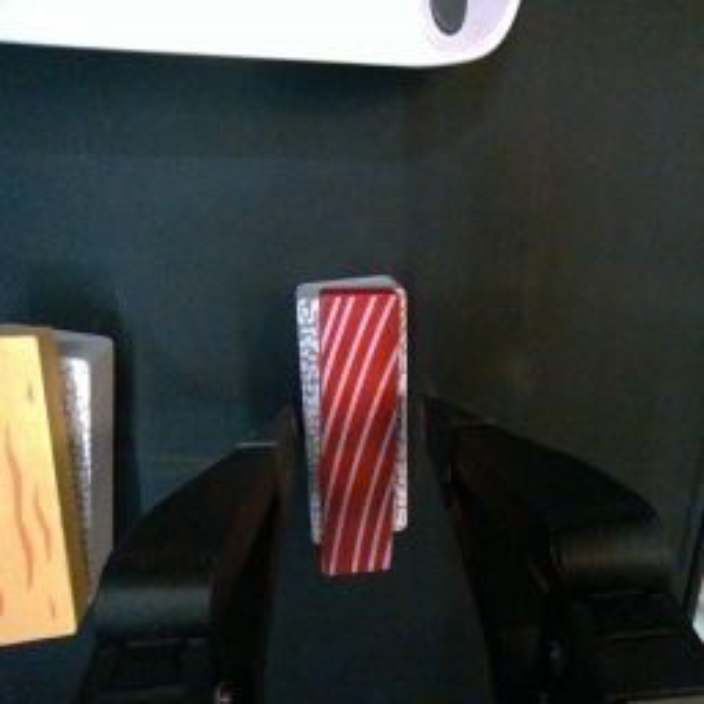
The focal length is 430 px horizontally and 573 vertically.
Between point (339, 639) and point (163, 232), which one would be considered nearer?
point (163, 232)

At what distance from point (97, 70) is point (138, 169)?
2.4cm

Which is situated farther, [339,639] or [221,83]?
[339,639]

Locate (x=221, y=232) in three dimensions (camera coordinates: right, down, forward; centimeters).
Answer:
(-4.5, -3.2, 14.8)

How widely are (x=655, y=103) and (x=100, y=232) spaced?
0.673 ft

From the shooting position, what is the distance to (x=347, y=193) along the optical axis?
152 mm

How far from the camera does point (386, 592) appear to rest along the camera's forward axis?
0.192 meters

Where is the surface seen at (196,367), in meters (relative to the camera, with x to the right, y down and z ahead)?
(-0.057, 0.003, 0.158)

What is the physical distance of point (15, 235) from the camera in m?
0.139

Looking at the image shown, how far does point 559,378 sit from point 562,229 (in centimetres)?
4.8

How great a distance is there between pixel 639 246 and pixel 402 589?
0.488 feet

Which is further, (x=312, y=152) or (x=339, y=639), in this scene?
(x=339, y=639)

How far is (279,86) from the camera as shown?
141 mm

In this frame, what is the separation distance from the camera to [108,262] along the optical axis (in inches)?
5.71

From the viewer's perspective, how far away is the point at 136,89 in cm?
13.5

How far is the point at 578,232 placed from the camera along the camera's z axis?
0.170 meters

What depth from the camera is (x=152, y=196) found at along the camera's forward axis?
142 mm

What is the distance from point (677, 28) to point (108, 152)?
20.4cm

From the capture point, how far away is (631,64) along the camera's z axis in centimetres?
15.8

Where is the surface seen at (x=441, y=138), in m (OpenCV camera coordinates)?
(0.031, -0.058, 0.153)

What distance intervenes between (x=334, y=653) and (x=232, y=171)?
0.160 m
